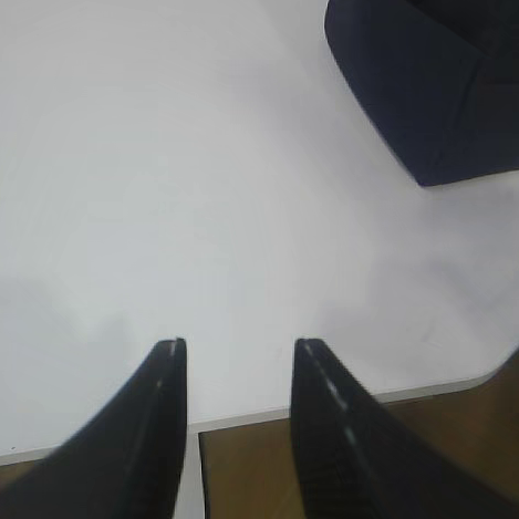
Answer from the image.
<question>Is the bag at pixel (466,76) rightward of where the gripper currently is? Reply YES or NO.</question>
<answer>YES.</answer>
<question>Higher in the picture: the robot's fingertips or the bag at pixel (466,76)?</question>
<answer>The bag at pixel (466,76).</answer>
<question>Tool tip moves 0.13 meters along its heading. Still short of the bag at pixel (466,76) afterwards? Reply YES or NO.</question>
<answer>YES.</answer>
